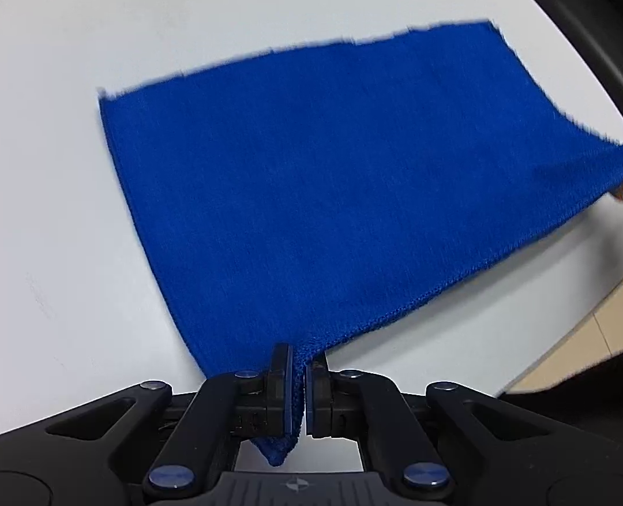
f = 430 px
Question: Point to a grey table. Return JSON.
Answer: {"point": [0, 215]}

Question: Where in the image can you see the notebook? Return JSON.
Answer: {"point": null}

Question: Need depth of the blue towel at pixel (318,169) from the camera. (in cm) A rough figure will do. Return JSON.
Answer: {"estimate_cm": 24}

